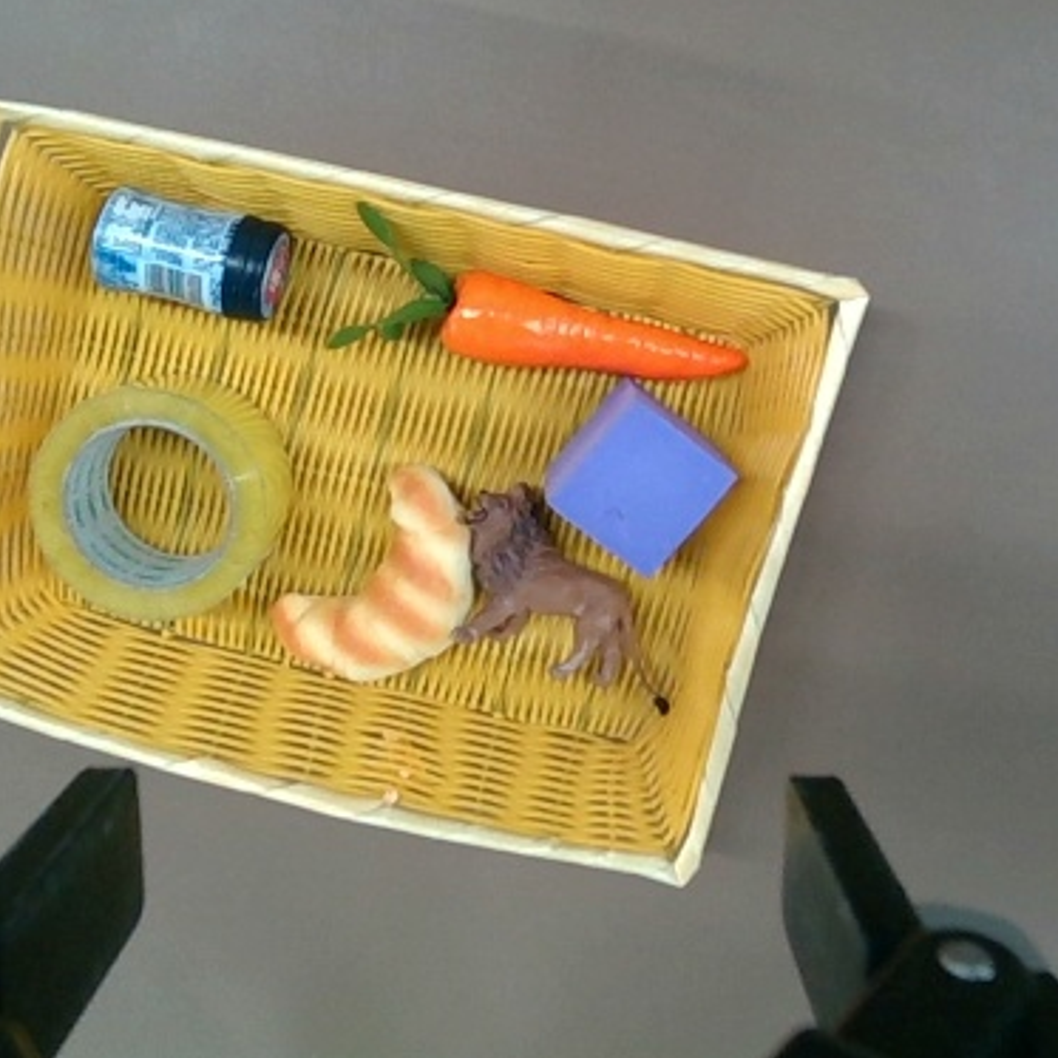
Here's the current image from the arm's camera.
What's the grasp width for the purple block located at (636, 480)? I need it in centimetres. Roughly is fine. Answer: 7 cm
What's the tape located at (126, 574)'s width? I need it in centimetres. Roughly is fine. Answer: 12 cm
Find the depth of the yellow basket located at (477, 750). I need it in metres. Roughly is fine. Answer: 0.55 m
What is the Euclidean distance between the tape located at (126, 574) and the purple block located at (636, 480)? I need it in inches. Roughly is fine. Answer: 10 in
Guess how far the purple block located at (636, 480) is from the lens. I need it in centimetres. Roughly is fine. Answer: 49 cm
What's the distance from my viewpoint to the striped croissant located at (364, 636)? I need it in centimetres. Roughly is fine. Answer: 53 cm
